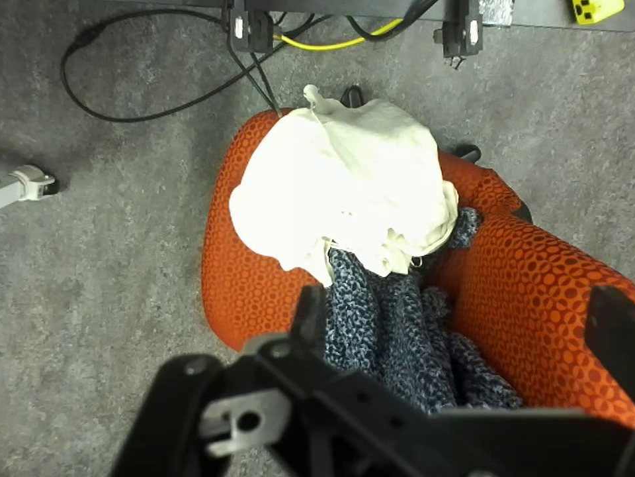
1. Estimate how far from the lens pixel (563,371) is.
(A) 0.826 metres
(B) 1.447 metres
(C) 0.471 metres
C
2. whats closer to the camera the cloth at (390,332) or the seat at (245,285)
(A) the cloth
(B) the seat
A
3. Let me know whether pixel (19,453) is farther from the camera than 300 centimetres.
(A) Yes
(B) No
B
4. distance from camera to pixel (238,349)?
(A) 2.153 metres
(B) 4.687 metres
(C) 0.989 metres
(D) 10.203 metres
C
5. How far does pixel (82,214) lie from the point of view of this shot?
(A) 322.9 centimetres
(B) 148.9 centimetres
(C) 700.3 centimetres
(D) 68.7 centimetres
B
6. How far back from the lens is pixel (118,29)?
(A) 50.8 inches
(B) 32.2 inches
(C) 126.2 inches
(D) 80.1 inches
A
